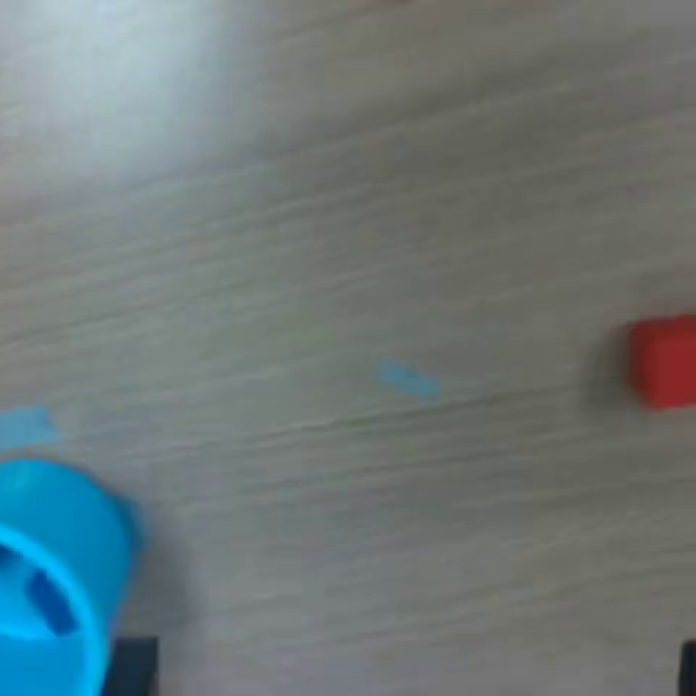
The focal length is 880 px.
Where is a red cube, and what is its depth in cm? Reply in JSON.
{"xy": [661, 351], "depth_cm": 30.0}
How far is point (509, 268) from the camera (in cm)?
32.0
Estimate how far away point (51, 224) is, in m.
0.335
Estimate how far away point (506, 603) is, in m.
0.359
